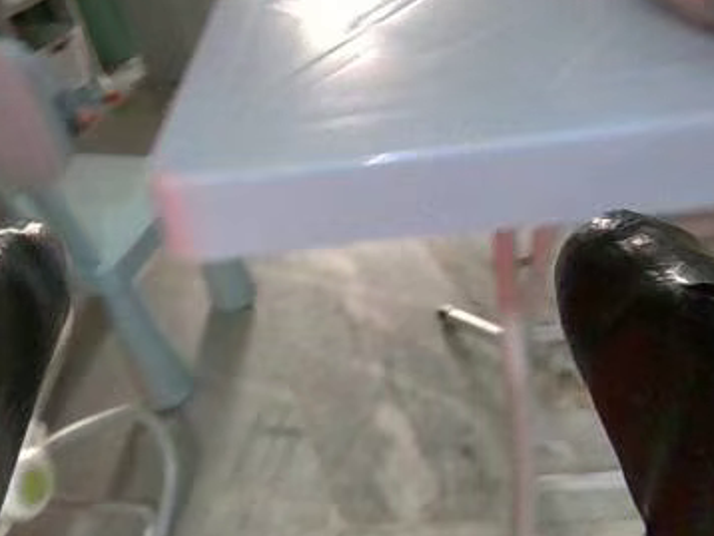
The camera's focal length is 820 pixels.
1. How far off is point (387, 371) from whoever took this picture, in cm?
about 118.2 cm
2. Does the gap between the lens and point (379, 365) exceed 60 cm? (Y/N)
Y
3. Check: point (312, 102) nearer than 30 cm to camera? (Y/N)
N
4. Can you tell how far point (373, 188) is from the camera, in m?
about 0.311 m
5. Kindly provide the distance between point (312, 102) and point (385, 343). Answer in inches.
about 35.0 in
